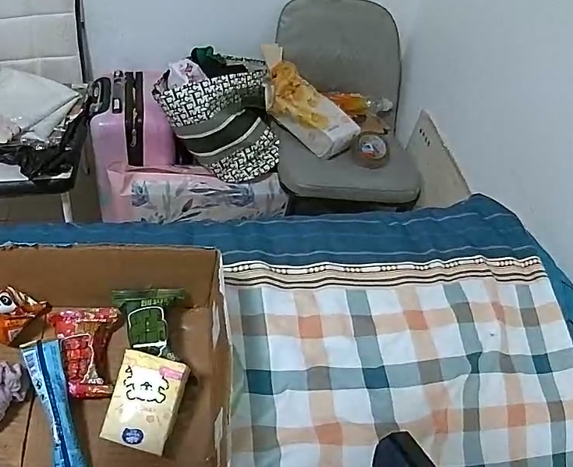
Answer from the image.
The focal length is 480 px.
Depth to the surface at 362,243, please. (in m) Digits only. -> 0.685
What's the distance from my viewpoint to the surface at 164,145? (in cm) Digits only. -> 125.1
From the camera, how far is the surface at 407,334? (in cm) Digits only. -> 58.7
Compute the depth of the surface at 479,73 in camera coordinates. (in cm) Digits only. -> 105.6
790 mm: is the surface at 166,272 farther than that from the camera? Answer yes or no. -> No.
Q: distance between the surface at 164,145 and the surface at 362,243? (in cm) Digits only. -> 75.4
